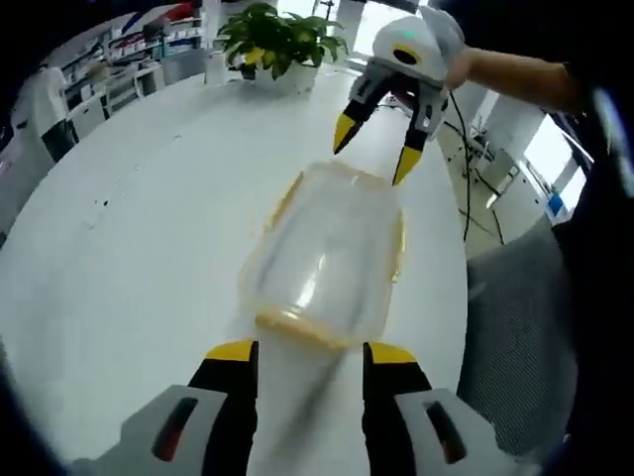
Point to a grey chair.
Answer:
(525,327)

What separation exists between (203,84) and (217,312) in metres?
0.868

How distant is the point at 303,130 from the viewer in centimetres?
40.1

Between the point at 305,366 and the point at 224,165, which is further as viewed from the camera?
the point at 224,165

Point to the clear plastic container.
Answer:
(327, 253)

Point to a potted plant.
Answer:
(277, 40)

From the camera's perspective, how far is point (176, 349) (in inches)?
5.96

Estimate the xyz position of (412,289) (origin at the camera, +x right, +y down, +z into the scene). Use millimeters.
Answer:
(125, 55, 241)

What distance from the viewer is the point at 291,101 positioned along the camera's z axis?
0.498m

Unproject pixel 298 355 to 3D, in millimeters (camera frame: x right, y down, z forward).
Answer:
(-14, 103, 177)

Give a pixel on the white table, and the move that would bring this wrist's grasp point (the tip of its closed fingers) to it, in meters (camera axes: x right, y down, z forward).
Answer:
[149, 218], offset (-0.221, -0.087, 0.095)

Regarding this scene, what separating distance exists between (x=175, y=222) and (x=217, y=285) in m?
0.108

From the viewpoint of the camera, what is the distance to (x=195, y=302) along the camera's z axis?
182mm

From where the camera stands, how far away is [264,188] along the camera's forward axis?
282 millimetres

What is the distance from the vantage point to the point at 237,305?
19.1cm

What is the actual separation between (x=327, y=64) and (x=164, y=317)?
70.52 inches

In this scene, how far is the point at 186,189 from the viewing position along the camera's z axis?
0.257 meters

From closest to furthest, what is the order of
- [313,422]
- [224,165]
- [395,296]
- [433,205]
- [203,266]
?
[313,422] → [203,266] → [395,296] → [224,165] → [433,205]

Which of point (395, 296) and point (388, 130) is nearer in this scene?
point (395, 296)

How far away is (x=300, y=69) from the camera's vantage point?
44.2 cm

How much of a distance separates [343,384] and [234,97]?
702mm
